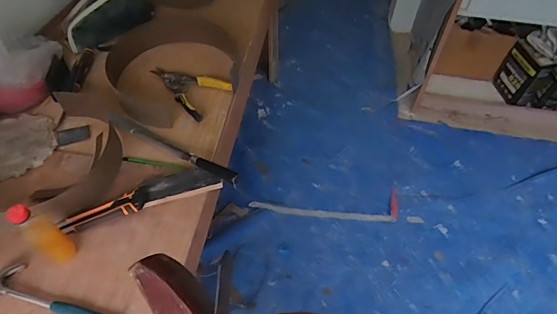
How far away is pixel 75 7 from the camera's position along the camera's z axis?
44.39 inches

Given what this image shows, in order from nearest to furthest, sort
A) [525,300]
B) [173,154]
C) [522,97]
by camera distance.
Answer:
[173,154], [525,300], [522,97]

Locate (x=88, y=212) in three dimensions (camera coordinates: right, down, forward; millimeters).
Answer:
(-392, 114, 817)

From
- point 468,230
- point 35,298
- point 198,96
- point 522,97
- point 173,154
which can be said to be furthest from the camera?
point 522,97

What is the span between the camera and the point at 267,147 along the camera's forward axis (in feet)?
5.96

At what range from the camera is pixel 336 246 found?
1.43 meters

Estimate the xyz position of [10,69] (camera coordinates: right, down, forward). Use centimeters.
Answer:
(-62.6, -20.5, 93.0)

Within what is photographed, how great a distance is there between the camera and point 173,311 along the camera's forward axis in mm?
308

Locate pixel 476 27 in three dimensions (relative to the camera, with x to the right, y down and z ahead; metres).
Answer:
(0.898, -0.585, 1.803)

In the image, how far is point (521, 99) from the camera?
1683mm

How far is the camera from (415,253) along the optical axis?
143.5cm

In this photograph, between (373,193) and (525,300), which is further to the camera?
(373,193)

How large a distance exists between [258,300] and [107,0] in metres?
1.04

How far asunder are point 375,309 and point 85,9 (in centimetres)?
128.4

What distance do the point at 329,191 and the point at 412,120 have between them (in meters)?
0.59

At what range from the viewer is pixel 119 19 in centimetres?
112.5

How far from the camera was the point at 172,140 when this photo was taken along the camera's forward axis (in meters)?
0.96

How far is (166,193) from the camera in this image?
2.762 feet

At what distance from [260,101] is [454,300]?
3.777 ft

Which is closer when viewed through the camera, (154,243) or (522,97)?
(154,243)

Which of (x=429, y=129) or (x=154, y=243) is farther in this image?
(x=429, y=129)

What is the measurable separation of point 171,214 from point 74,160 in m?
0.28

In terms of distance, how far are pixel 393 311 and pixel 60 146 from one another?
112.1 cm
